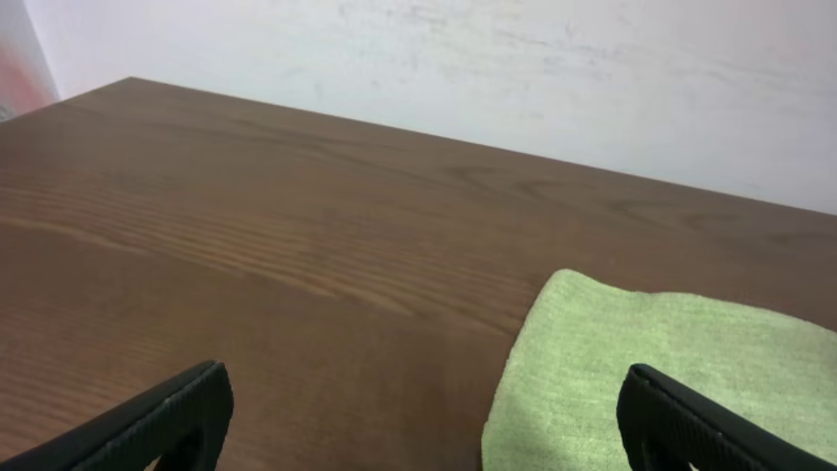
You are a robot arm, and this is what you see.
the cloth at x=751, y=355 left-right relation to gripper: Right.
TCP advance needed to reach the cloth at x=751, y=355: 19.3 cm.
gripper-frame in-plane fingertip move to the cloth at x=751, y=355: Right 26.7 cm; down 16.4 cm.
